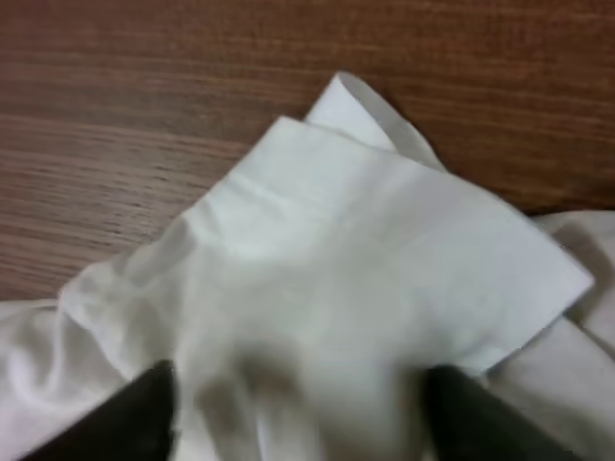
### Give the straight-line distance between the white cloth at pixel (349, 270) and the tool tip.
3.2 centimeters.

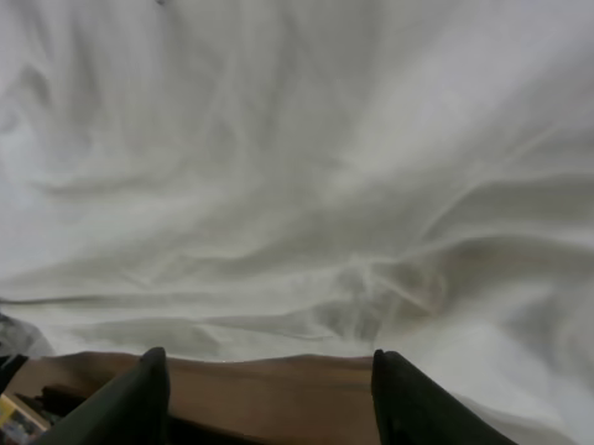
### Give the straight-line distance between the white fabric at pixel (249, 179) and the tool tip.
6.3 centimeters.

